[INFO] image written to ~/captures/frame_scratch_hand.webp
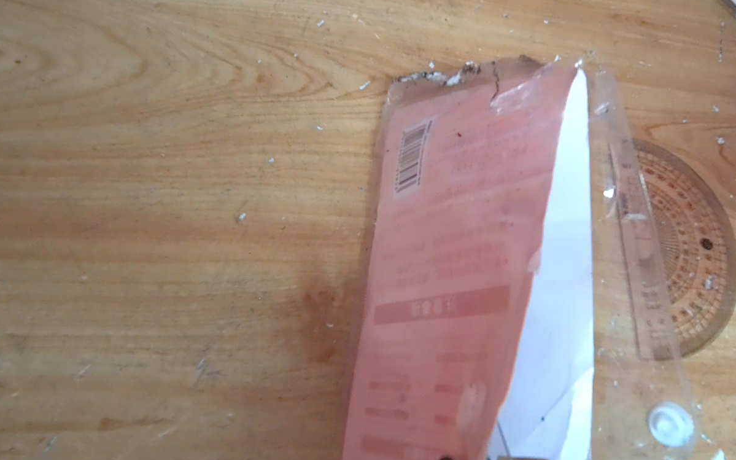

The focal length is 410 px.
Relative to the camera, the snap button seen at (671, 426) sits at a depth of 134 millimetres.
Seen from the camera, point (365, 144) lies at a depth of 180 millimetres.
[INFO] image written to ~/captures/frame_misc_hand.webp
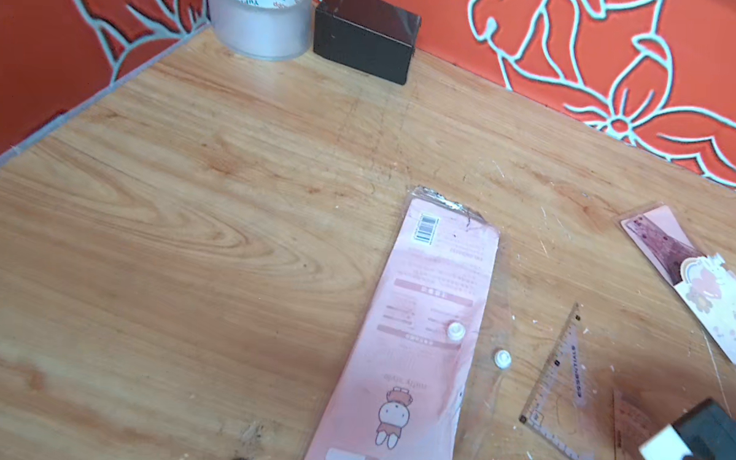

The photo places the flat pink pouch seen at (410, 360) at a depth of 274 millimetres.
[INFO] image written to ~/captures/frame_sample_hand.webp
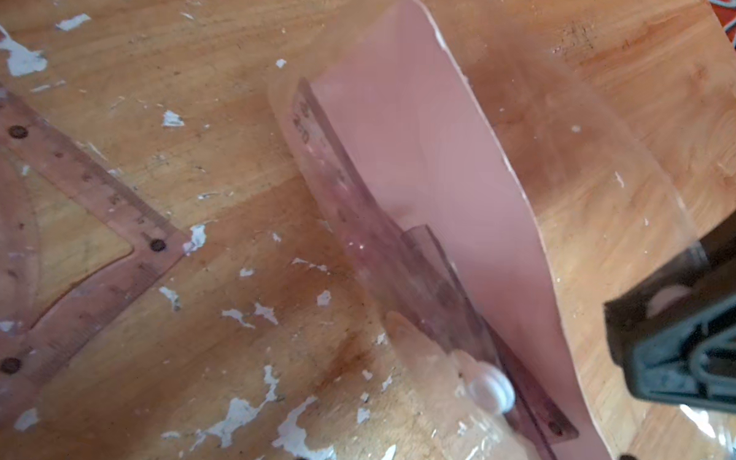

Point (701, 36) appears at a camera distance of 357 millimetres.
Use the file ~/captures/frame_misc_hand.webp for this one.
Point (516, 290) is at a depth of 323 millimetres.
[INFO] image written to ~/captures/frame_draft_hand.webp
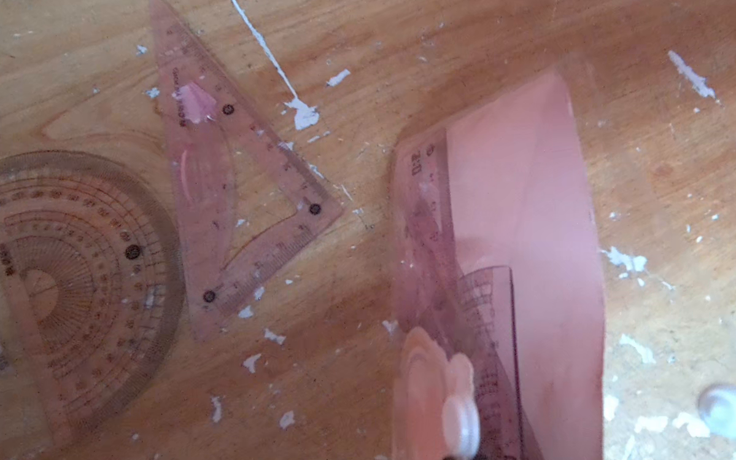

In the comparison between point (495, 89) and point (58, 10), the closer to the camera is point (495, 89).
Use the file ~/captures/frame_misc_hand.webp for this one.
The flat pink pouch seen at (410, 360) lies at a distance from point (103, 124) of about 293 millimetres.
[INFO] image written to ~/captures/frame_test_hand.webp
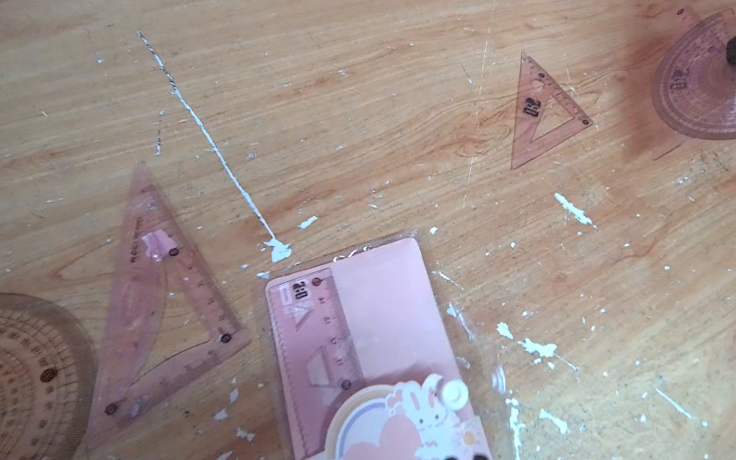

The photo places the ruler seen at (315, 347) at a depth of 205 millimetres.
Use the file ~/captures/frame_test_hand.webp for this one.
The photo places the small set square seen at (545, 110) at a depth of 281 millimetres.
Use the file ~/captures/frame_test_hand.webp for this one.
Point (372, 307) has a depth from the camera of 213 millimetres.
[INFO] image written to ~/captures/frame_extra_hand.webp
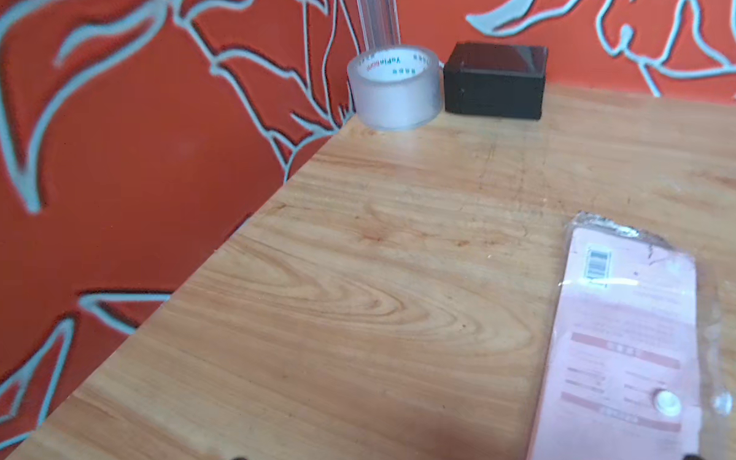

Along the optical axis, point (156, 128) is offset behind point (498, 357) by 112 millimetres.
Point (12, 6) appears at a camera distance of 269 millimetres.
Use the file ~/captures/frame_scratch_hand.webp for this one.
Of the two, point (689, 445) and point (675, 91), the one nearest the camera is point (689, 445).
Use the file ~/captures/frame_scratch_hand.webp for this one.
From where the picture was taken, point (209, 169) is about 177 millimetres away.
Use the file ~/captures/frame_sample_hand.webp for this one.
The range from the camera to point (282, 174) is 185 millimetres.
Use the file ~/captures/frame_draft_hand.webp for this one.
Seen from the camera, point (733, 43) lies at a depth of 165 millimetres.
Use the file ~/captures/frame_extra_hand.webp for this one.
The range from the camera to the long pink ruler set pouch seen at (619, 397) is 188 millimetres.
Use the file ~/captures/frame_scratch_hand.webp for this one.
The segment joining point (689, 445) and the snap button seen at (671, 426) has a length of 9 millimetres.
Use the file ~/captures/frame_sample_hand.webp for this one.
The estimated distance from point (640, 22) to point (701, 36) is 105 millimetres.
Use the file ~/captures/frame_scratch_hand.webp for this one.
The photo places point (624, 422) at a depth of 136 millimetres.
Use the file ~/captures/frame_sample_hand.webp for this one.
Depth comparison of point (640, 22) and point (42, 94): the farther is point (640, 22).
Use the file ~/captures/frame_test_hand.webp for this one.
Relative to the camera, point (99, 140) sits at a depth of 265 millimetres.
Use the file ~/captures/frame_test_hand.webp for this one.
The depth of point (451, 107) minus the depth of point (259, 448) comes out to 94 millimetres.
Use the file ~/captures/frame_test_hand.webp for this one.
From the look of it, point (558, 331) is 204 millimetres from the camera.
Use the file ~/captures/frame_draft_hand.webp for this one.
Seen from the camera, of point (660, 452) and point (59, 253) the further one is point (59, 253).
